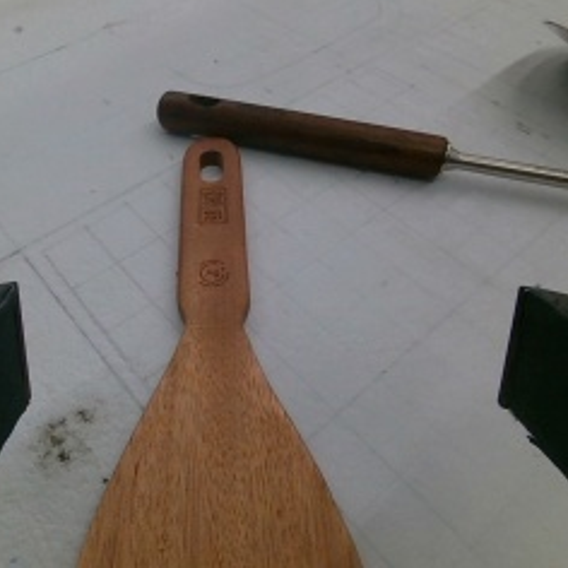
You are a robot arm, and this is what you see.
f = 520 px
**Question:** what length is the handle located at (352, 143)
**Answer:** Around 126 mm long.

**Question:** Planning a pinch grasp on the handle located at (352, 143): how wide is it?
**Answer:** Just about 17 mm.

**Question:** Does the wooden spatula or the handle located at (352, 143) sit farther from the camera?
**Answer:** the handle

